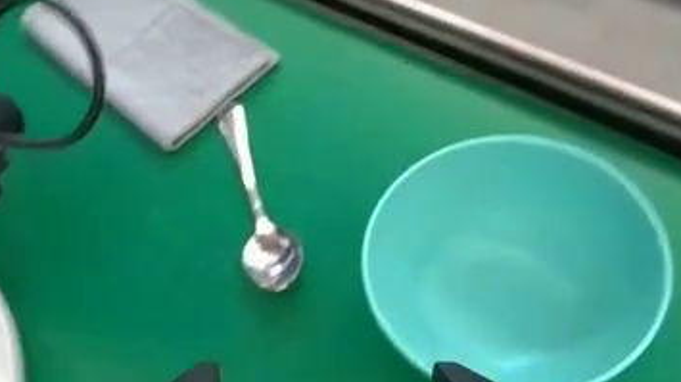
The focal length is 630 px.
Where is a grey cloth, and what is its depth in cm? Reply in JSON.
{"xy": [181, 60], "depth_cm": 49.1}
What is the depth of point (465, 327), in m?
0.364
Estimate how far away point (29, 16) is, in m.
0.542
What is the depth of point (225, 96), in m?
0.472
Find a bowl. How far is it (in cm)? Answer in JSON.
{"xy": [518, 262], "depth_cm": 36.6}
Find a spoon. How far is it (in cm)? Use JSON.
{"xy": [271, 248], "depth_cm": 40.4}
